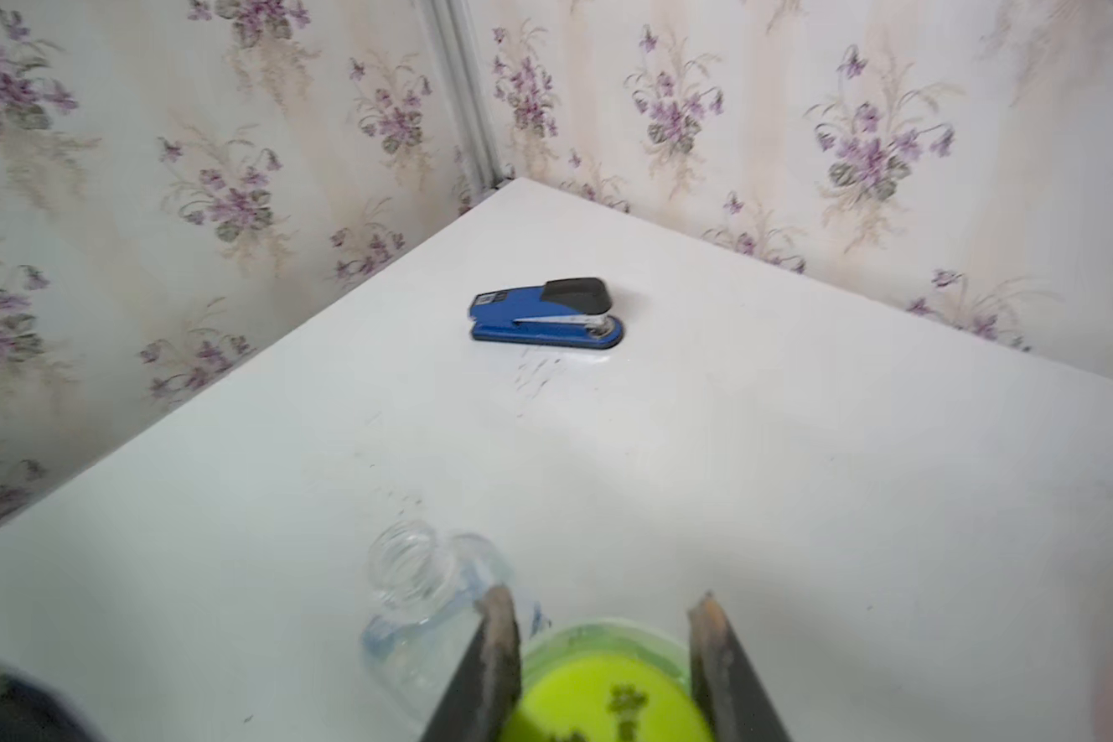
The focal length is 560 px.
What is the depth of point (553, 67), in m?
0.690
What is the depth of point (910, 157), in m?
0.497
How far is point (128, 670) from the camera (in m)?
0.384
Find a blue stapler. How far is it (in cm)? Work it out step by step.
Position in the image: (559, 313)
Edges: (469, 313), (608, 313)
Span in the image = 608 - 469 = 139 px
Physical span: about 14.2 cm
Distance from the camera = focal length * physical span / span in the image = 560 * 14.2 / 139 = 57.2 cm
